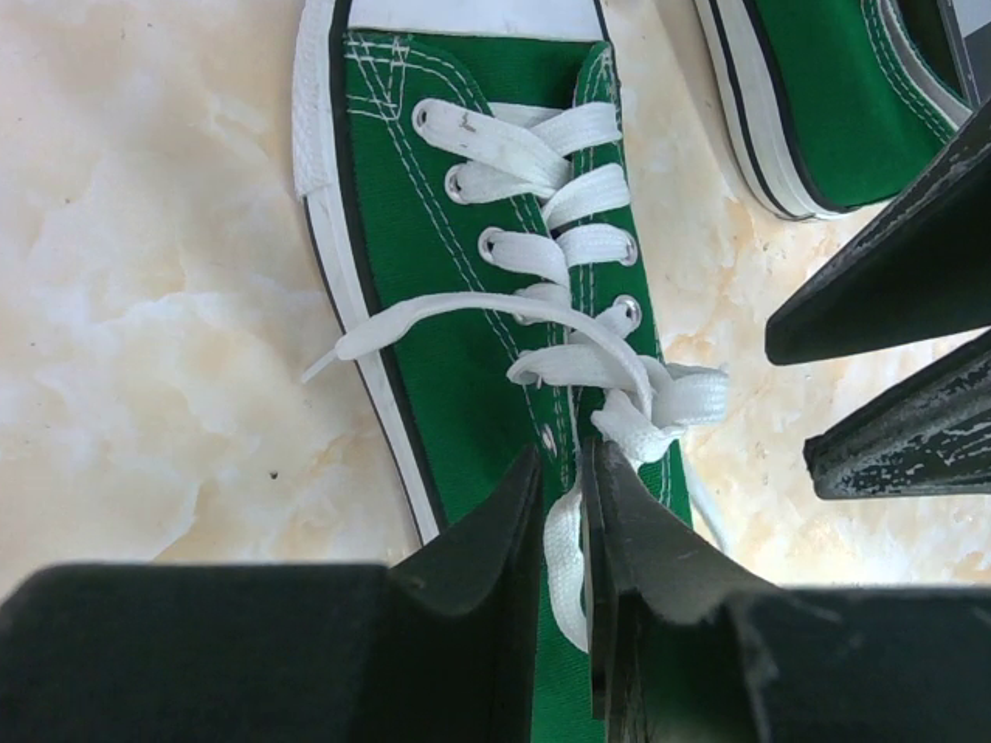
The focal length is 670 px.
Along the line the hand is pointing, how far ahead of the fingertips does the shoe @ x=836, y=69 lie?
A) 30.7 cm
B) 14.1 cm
B
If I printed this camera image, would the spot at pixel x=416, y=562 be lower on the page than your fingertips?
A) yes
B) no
A
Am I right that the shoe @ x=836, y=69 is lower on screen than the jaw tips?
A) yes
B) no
B
